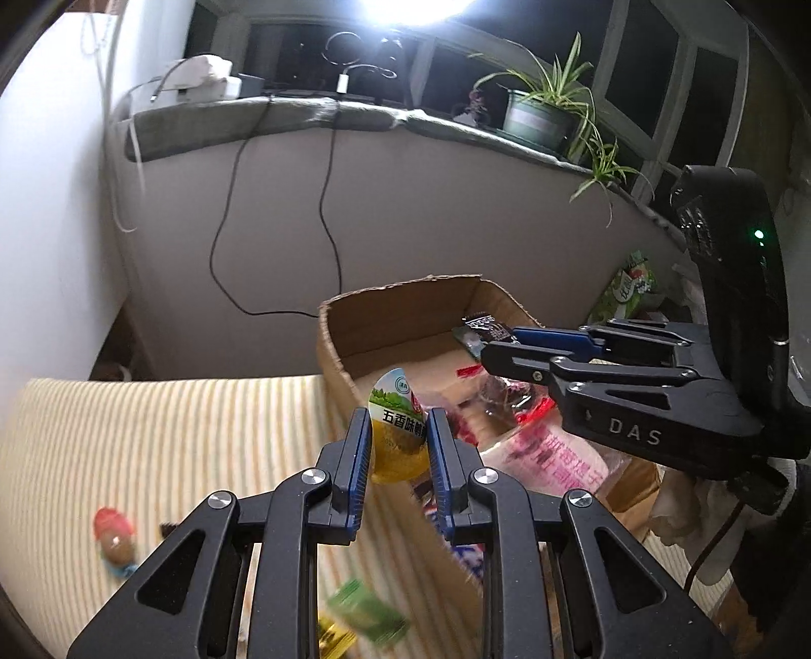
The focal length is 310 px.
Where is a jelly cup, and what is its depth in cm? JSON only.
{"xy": [398, 435], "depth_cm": 11.0}
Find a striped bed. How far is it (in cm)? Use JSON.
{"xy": [151, 431], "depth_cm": 16.5}
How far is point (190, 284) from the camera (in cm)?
43.2
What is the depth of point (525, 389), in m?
0.217
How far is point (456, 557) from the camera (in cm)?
10.8
